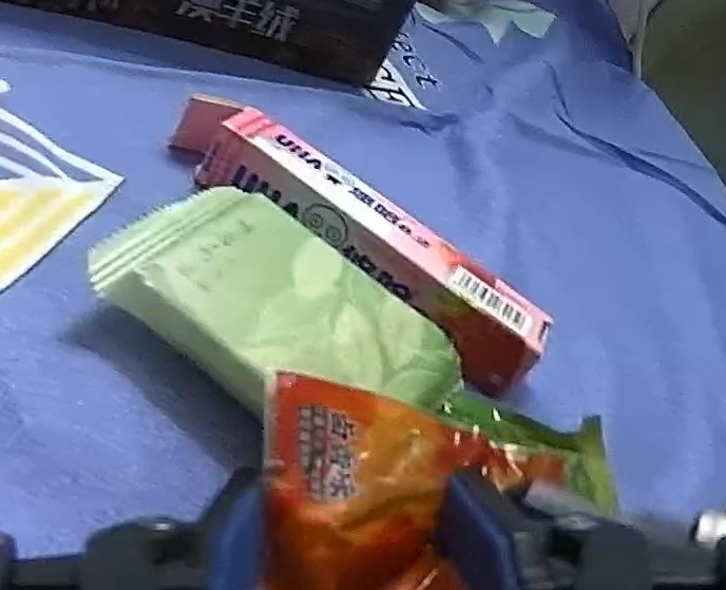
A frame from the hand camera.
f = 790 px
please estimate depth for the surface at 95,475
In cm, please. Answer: 15.4 cm
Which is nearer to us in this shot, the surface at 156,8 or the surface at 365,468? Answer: The surface at 365,468
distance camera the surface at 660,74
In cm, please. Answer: 66.4 cm
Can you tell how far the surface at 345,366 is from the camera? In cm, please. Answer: 18.5 cm
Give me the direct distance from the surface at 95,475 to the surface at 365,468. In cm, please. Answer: 5.6 cm
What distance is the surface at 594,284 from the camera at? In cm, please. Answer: 31.8 cm
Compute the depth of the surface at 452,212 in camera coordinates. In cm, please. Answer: 30.0 cm
